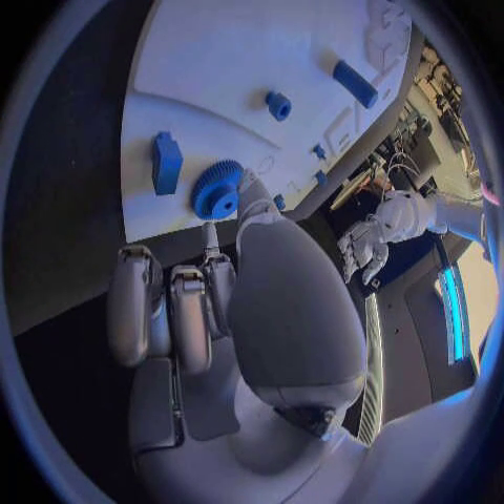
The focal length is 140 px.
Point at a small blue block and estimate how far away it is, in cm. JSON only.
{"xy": [166, 163], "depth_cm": 6.1}
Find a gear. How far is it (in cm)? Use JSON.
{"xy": [217, 188], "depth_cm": 12.1}
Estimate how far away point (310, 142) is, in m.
0.16
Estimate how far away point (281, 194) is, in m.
0.26
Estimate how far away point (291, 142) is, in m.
0.14
